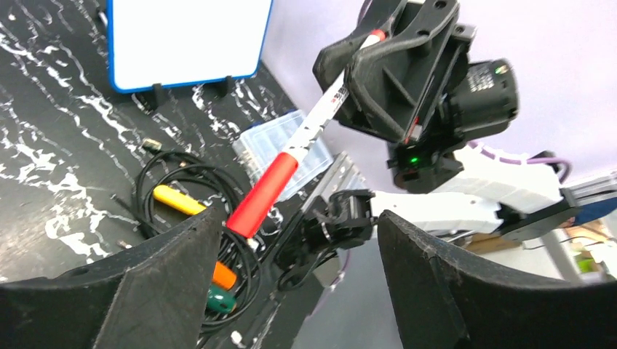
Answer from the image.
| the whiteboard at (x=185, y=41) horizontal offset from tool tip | 169 mm left |
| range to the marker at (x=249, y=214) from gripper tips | 32 mm |
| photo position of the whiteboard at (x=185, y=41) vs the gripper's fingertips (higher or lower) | higher |
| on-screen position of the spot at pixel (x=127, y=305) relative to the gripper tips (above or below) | below |
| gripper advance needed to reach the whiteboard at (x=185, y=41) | 360 mm |
